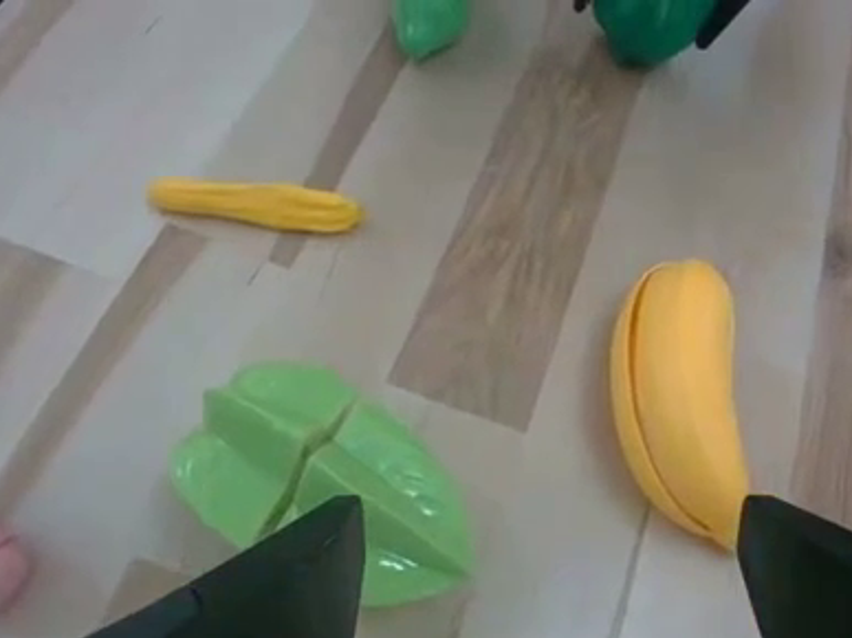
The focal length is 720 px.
- the yellow banana near [672, 339] width, estimated: 34mm
- the yellow banana near [672, 339] major axis length: 83mm
